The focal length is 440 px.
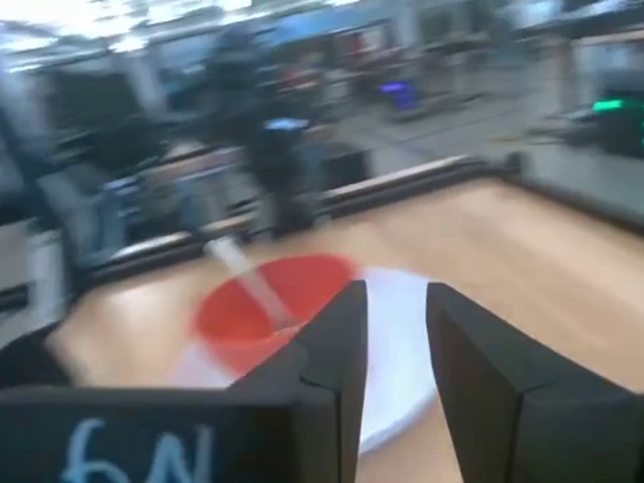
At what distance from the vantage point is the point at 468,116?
473.7cm

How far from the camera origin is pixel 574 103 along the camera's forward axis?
12.033 ft

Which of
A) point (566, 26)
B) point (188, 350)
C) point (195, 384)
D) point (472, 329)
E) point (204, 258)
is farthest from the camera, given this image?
point (566, 26)

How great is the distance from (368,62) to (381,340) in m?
4.856

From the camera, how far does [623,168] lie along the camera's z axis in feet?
9.289

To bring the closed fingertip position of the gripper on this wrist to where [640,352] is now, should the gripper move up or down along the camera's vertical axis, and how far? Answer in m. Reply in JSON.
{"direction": "down", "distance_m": 0.066}

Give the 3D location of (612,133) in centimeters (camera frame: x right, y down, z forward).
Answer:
(213.4, -79.3, 306.7)

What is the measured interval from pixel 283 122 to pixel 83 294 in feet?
1.428

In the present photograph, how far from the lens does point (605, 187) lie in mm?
2621

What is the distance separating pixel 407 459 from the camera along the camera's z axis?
288 millimetres

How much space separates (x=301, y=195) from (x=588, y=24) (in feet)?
12.295

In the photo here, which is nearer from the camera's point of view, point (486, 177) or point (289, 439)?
point (289, 439)

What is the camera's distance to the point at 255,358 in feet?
1.050

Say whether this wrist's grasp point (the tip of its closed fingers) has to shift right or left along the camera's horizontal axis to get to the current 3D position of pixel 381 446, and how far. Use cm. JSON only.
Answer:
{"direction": "right", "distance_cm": 2.4}

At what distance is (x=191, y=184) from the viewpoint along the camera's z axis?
2.068 m

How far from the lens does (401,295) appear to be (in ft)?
1.486

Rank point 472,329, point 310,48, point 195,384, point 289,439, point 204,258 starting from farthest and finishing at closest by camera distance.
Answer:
point 310,48 > point 204,258 > point 195,384 > point 472,329 > point 289,439

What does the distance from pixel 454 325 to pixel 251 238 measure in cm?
69.2

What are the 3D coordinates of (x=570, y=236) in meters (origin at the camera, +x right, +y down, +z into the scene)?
(0.298, -0.005, 0.504)

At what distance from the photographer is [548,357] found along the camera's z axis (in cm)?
7.0

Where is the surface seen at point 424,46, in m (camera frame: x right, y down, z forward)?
(1.144, -2.167, 4.793)

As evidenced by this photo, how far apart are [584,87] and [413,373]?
407.8cm

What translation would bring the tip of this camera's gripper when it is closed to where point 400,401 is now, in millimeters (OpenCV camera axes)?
(42, 103, 220)

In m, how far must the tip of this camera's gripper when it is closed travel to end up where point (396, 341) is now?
0.305

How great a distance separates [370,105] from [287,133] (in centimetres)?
459.5

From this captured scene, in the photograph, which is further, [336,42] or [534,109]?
[336,42]

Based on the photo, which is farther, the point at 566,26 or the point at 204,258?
the point at 566,26
